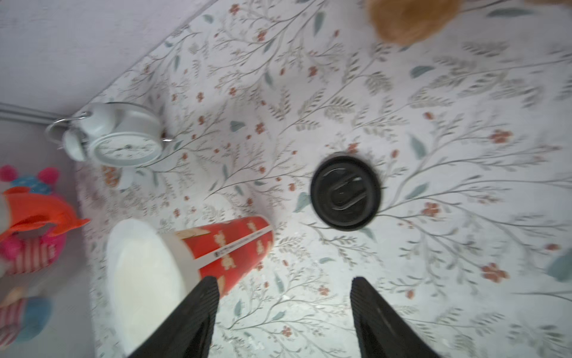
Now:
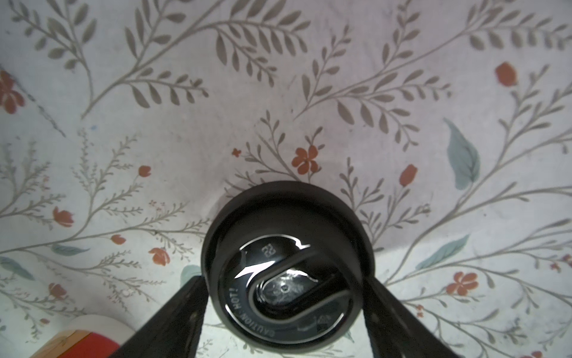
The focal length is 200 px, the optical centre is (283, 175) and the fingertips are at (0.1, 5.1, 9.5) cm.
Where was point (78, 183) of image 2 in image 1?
[271, 157]
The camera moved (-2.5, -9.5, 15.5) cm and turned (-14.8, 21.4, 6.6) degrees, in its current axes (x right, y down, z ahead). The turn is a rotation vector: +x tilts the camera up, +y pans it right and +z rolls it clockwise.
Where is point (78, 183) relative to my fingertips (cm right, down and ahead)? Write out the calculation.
In image 1: (271, 157)
Lens distortion: small
With the camera's turn undone = (271, 157) rotated by (14.8, -21.4, -6.6) degrees = (181, 104)
Disparity in x = 181 - 78 = 103 px
Pixels from centre = 181 - 283 = -102 px
Depth = (focal length * move right - pixels from centre * move ahead) / disparity = (200 * (-2.5) - (-102) * 15.5) / 103 = (-500 - (-1581)) / 103 = 1081 / 103 = 10.5 cm
Right of the camera = (x - centre x) * depth / focal length = (78 - 283) * 10.5 / 200 = -10.8 cm
Down from the camera = (y - centre y) * depth / focal length = (183 - 175) * 10.5 / 200 = 0.4 cm
From the fingertips = (right, down, depth) - fingertips = (-10.8, 0.4, 10.5) - (0.1, 5.1, 9.5) = (-10.9, -4.7, 1.0) cm
Between the fingers? no
